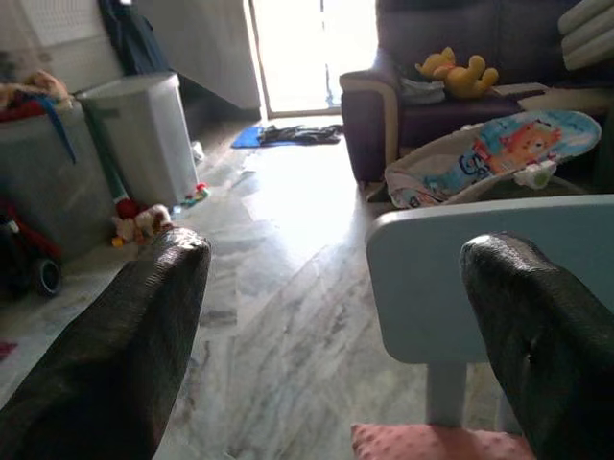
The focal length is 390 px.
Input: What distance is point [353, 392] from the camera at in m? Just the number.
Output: 0.930
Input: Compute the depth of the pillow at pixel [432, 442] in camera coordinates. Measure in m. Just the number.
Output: 0.461
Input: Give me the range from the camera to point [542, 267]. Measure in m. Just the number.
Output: 0.074
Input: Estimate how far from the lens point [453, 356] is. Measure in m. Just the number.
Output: 0.437
